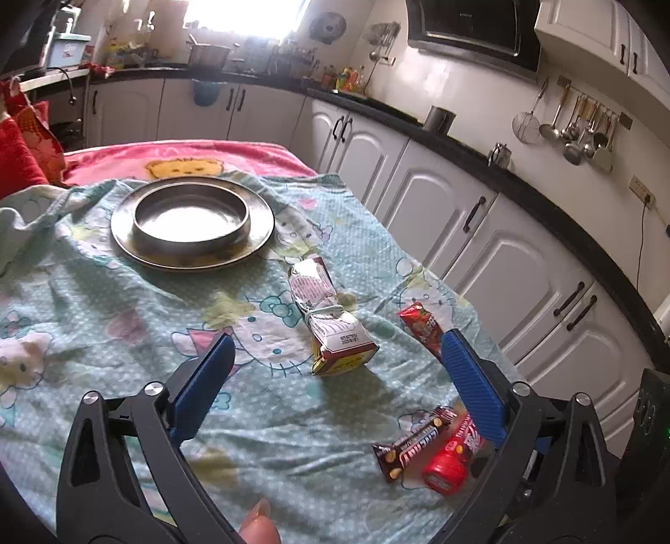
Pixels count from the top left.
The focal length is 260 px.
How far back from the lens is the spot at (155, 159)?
roughly 370 mm
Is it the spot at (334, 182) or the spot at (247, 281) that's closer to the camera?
the spot at (247, 281)
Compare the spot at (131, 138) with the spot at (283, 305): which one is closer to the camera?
the spot at (283, 305)
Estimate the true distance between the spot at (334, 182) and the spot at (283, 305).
roughly 345 mm
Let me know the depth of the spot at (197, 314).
roughly 185 mm
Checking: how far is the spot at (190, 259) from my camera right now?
roughly 211 mm
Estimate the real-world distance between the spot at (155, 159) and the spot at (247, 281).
roughly 363 mm
